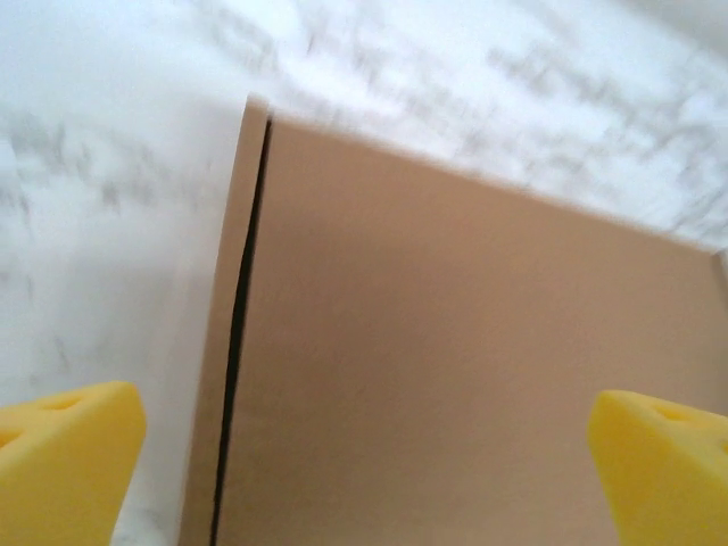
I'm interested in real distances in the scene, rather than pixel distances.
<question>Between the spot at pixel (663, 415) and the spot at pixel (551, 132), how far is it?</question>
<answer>293mm</answer>
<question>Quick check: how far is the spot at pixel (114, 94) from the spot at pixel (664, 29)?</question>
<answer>557mm</answer>
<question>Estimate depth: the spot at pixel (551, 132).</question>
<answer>327mm</answer>
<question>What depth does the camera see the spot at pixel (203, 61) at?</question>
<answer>228mm</answer>
